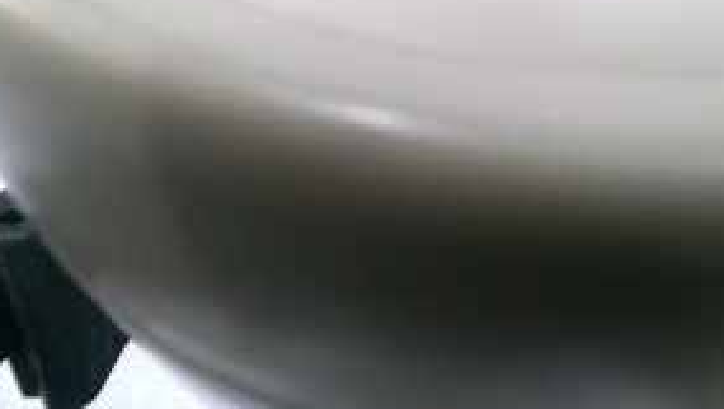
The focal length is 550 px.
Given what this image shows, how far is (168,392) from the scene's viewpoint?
16.2 centimetres

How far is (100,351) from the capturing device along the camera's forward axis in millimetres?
83

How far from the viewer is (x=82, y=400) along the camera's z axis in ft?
0.267

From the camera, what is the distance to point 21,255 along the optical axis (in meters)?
0.072

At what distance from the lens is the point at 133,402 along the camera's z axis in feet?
0.524

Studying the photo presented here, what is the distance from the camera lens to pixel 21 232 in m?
0.074
